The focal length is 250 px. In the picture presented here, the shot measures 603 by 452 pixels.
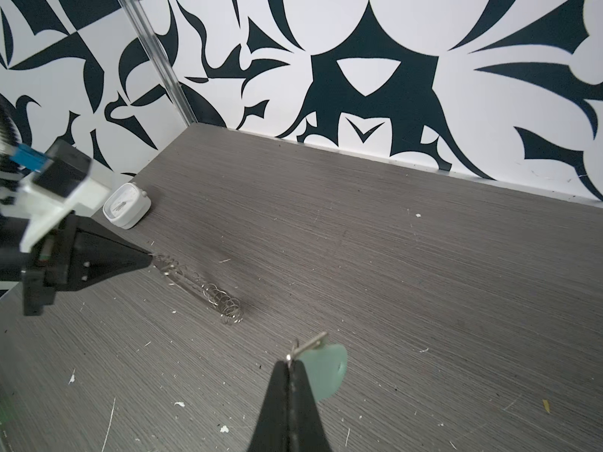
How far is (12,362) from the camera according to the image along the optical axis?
1.378ft

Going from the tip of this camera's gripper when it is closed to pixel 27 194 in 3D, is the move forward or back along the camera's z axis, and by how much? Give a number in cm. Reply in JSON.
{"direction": "forward", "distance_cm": 10.2}

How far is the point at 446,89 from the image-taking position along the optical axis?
0.433 meters

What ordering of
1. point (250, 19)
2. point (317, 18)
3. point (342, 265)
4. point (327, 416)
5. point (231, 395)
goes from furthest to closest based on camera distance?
1. point (250, 19)
2. point (317, 18)
3. point (342, 265)
4. point (231, 395)
5. point (327, 416)

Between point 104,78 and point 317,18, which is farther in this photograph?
point 104,78

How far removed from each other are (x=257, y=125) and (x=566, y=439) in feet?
2.511

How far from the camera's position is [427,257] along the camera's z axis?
0.406 m

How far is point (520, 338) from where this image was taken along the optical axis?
324mm

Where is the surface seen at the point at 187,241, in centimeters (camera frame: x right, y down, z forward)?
(-24.0, 3.0, 51.4)

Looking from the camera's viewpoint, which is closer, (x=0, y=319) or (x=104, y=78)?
(x=0, y=319)

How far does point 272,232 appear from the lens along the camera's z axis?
1.598ft

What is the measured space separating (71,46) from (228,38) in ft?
1.198

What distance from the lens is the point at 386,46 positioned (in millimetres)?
434

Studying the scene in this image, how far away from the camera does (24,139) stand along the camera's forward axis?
21.14 inches

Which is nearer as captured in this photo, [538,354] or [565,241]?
[538,354]

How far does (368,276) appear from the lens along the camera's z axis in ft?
1.320

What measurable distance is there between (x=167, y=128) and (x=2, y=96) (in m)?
0.361

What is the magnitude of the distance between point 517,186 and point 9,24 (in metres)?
1.010

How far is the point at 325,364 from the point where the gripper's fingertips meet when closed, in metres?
0.027

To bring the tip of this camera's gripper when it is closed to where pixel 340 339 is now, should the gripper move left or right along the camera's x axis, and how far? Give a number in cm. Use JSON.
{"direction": "right", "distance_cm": 5.9}

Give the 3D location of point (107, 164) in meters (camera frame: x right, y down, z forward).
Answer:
(-0.552, -0.165, 0.691)

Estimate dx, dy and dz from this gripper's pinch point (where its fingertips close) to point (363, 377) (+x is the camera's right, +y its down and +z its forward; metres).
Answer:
(0.084, 0.130, 0.231)

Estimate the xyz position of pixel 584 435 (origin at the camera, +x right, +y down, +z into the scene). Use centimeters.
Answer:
(28.3, 19.6, 26.7)

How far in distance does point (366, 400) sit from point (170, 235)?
0.463 m

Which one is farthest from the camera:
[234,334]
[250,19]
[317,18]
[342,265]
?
[250,19]

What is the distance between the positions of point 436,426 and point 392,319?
115 millimetres

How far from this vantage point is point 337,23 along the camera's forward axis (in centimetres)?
44.6
